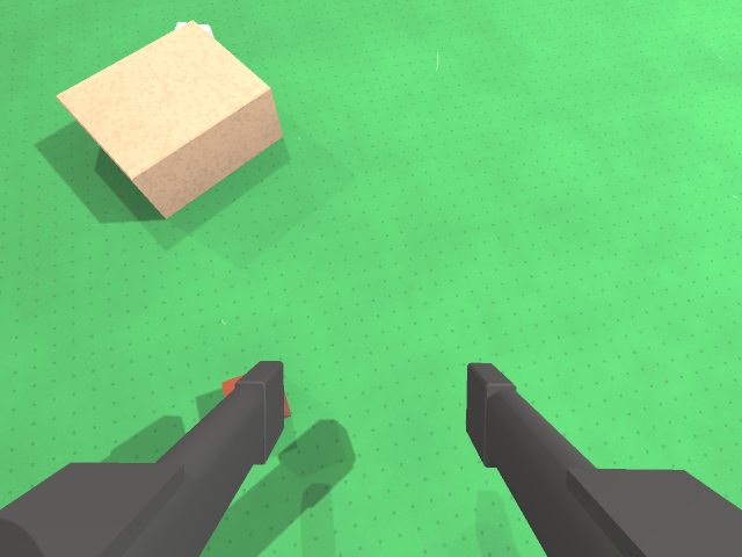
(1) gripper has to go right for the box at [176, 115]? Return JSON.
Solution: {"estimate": false}
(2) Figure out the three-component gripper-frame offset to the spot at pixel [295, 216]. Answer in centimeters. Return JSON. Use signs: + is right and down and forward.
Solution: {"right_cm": -5.1, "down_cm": -7.7, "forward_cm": 10.9}
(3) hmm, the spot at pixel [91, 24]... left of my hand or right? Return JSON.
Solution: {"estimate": "left"}
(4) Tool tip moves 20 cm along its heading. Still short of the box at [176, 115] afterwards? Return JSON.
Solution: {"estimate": false}
